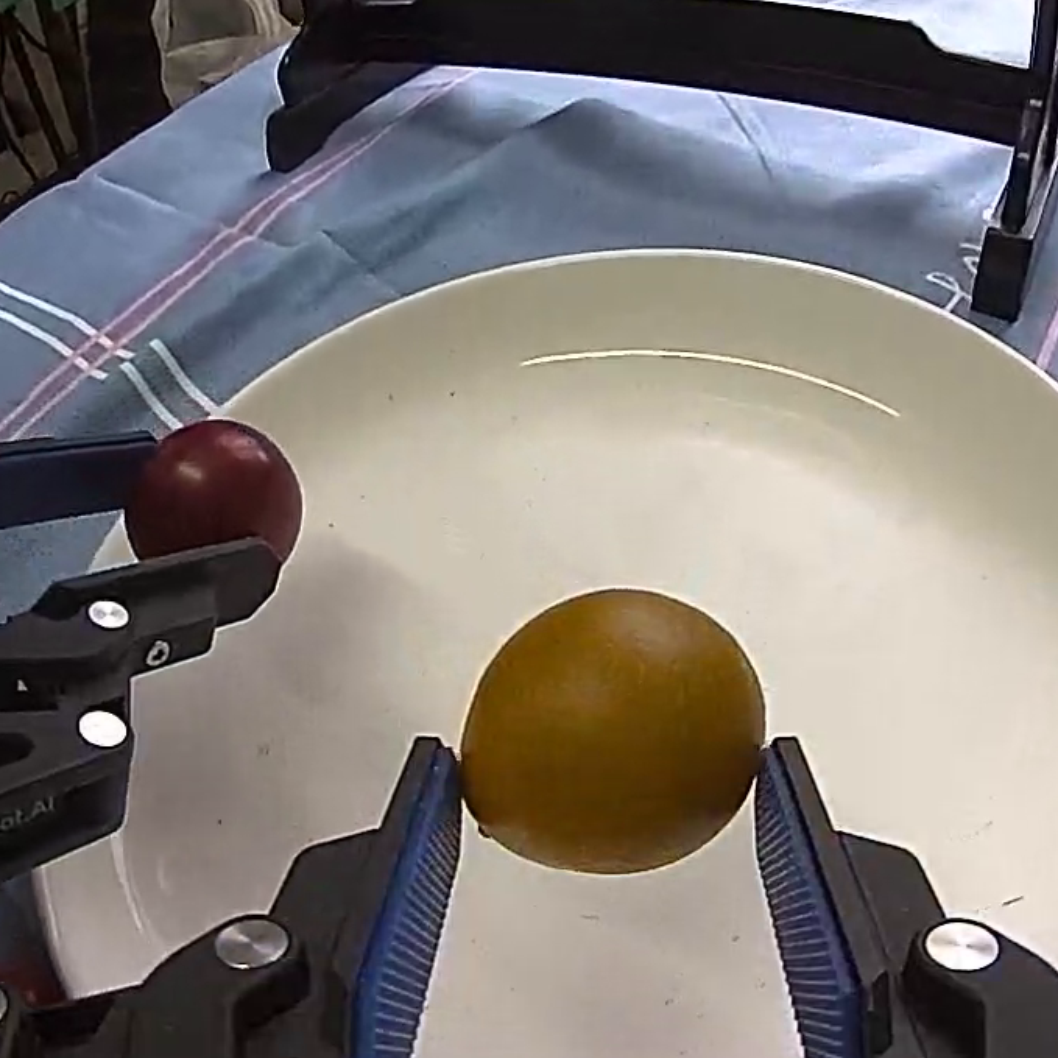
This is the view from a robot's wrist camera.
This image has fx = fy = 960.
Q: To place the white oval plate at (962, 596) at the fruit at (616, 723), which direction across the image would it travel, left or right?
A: left
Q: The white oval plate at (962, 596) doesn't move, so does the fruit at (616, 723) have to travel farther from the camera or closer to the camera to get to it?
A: farther
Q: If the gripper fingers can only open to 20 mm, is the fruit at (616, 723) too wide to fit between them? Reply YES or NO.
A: YES
